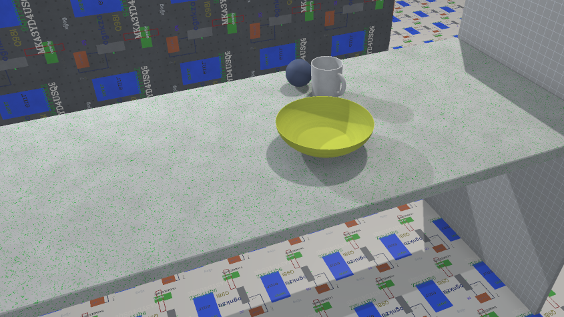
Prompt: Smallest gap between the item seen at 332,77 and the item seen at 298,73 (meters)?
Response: 0.008

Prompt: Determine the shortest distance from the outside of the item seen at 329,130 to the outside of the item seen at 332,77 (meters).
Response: 0.064

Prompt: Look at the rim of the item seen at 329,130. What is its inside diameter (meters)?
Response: 0.196

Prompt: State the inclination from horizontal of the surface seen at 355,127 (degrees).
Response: 39

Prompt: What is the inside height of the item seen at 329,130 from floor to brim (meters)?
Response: 0.051

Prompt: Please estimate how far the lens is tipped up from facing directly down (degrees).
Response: 53

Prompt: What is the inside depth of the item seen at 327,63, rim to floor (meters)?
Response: 0.071

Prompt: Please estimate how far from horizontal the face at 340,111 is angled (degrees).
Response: 49

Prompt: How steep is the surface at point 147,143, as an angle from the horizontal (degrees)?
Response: 0

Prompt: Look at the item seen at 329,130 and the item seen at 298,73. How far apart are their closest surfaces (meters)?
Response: 0.123

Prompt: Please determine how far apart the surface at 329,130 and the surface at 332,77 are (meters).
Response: 0.144

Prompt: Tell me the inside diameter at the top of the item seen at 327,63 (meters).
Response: 0.070

